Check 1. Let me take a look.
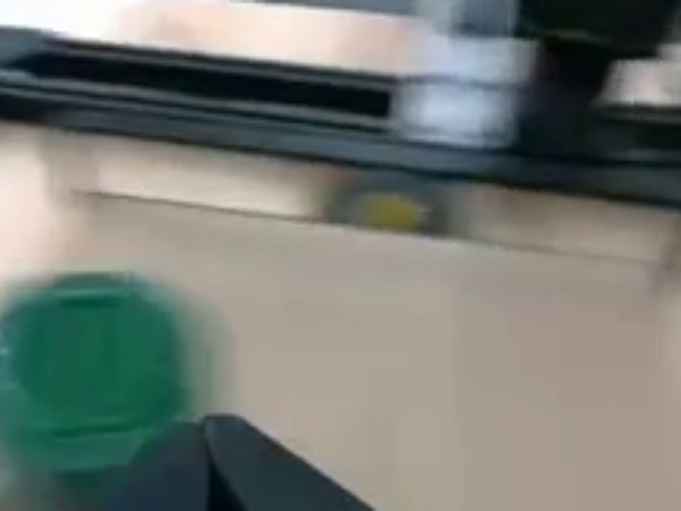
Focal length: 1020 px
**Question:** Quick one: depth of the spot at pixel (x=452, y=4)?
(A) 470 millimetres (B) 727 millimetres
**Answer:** B

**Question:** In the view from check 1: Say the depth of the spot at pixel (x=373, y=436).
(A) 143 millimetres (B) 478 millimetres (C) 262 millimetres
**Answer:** B

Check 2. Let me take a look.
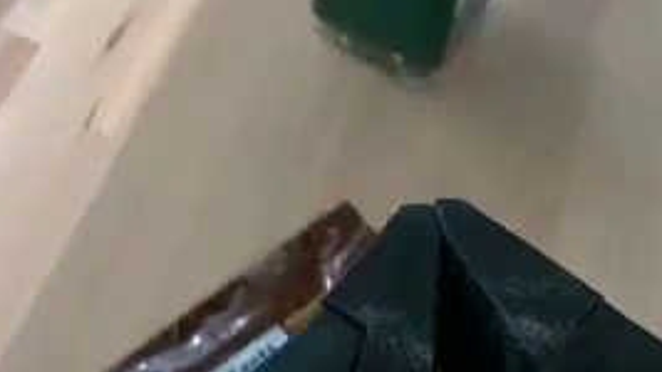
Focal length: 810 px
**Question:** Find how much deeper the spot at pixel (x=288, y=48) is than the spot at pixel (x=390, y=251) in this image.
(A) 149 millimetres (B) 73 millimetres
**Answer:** A

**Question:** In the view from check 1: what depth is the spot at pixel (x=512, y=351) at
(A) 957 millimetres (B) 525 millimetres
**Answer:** B

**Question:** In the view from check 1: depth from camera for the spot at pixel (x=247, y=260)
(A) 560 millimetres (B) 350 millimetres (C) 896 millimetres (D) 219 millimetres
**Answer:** A

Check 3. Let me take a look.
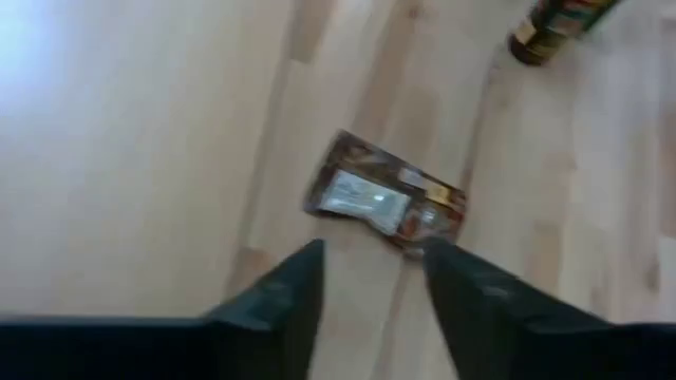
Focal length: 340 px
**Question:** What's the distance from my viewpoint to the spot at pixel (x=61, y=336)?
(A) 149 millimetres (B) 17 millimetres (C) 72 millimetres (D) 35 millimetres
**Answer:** D

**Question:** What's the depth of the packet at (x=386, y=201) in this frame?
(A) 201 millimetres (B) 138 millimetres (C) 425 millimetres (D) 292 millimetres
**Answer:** D

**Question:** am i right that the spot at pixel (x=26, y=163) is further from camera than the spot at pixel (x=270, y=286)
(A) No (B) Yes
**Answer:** B

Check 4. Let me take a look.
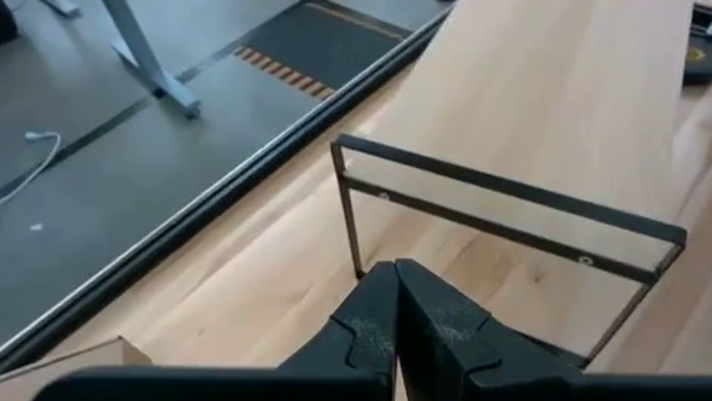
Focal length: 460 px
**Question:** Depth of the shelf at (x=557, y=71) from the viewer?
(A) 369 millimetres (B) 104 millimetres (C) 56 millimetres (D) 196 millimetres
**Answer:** A

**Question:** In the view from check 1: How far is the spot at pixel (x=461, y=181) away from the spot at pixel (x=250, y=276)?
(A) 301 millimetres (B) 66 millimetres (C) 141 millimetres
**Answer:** C

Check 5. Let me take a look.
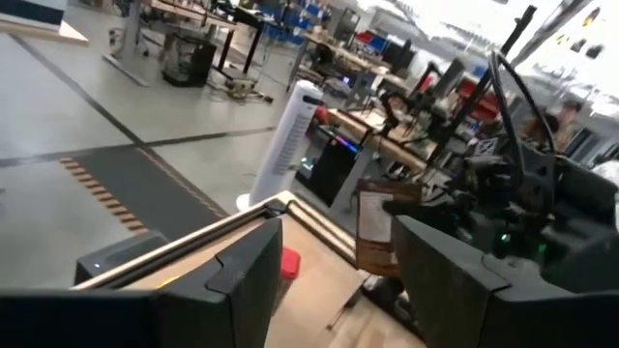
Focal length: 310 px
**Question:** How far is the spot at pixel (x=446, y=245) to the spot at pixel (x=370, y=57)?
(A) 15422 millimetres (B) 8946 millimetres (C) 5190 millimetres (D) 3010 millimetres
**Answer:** C

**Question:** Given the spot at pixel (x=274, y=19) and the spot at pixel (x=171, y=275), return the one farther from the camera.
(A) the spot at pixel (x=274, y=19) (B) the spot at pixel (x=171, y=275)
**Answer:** A

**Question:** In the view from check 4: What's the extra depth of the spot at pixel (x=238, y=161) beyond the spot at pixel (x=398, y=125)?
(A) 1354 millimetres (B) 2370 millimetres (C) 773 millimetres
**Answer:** A

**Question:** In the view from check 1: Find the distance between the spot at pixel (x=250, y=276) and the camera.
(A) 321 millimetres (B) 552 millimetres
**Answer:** B

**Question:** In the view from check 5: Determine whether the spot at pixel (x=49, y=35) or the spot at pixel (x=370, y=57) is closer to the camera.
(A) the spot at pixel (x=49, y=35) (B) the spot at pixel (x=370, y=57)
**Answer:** A

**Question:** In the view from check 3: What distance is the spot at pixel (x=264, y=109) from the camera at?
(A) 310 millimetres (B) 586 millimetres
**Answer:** A

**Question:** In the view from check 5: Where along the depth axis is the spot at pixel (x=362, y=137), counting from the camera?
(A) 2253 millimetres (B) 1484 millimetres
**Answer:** A

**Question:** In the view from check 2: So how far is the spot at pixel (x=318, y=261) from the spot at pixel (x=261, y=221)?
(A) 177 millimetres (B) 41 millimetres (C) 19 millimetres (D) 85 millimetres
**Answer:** C

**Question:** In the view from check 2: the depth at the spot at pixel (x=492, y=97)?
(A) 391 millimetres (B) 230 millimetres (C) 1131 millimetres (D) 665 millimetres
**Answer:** B

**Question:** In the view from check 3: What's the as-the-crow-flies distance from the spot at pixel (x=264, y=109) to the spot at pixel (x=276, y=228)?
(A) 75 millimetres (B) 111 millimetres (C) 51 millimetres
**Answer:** B

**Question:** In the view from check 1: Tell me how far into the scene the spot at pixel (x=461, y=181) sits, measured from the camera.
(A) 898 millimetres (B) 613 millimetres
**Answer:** B

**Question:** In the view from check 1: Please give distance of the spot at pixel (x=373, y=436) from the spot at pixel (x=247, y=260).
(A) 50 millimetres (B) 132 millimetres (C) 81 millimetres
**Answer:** B

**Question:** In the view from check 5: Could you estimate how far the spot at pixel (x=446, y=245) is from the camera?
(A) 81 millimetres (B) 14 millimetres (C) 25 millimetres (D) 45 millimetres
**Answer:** A

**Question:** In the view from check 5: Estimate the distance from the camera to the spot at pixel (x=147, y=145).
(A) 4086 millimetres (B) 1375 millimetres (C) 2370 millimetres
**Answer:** C

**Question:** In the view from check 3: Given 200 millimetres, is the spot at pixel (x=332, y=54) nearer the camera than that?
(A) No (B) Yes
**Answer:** A

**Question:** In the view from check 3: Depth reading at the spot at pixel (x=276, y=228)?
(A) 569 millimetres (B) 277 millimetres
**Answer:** B

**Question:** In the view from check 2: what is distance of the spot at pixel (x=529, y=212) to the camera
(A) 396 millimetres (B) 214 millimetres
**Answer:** B

